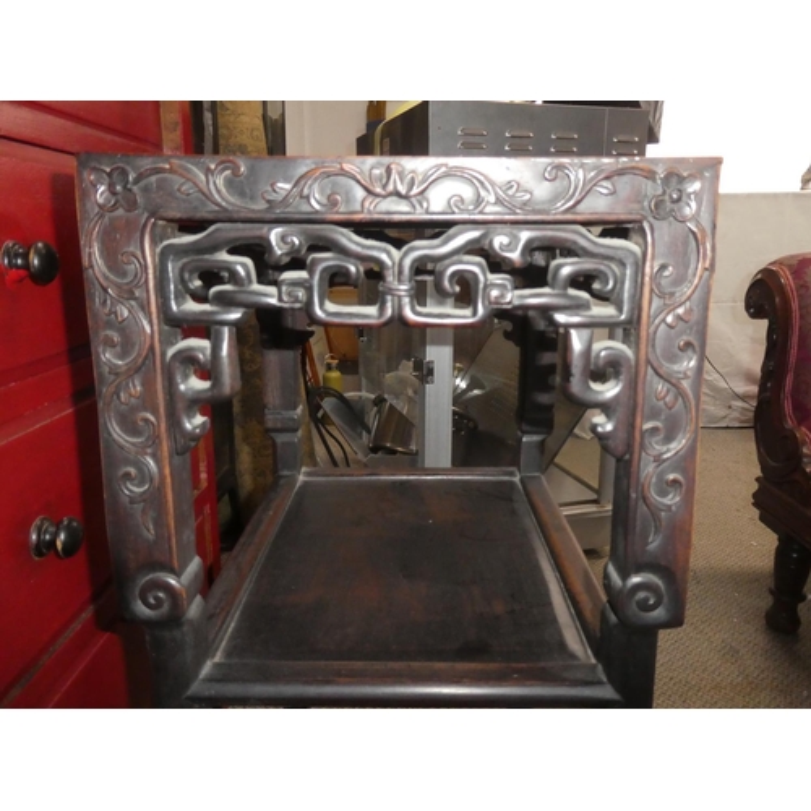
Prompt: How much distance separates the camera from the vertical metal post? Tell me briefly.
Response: The depth is 131.7 centimetres.

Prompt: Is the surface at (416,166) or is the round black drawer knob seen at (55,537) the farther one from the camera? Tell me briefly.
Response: It would be the round black drawer knob seen at (55,537).

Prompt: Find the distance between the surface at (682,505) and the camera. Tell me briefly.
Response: It's about 61.3 centimetres away.

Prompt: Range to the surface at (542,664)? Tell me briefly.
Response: I'd estimate 68.9 centimetres.

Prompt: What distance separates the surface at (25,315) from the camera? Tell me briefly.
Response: About 66.5 centimetres from the camera.

